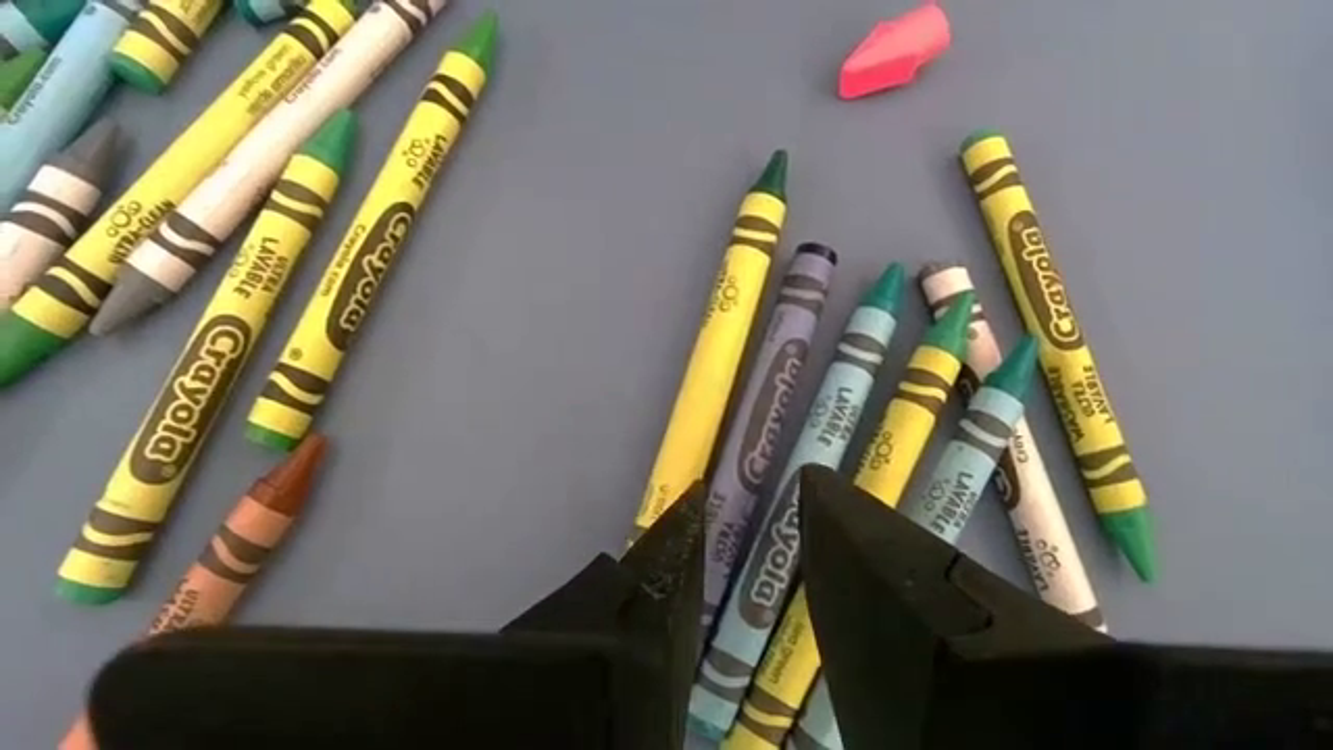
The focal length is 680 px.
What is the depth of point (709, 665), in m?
0.11
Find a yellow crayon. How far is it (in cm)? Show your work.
Pixel: (113, 542)
Edge pixels: (79, 603), (351, 113)
Size in the image = √((351 - 79)² + (603 - 113)²) = 560 px
True size ≈ 9.2 cm
Distance = focal length × true size / size in the image = 680 × 9.2 / 560 = 11.2 cm
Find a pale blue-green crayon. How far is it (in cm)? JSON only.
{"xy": [757, 601], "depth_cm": 11.1}
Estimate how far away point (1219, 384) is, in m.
0.14
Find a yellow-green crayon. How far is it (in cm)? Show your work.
Pixel: (1113, 482)
Edge pixels: (977, 134), (1151, 581)
Size in the image = √((1151 - 977)² + (581 - 134)²) = 480 px
True size ≈ 9.2 cm
Distance = focal length × true size / size in the image = 680 × 9.2 / 480 = 13.0 cm
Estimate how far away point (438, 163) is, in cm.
12.5
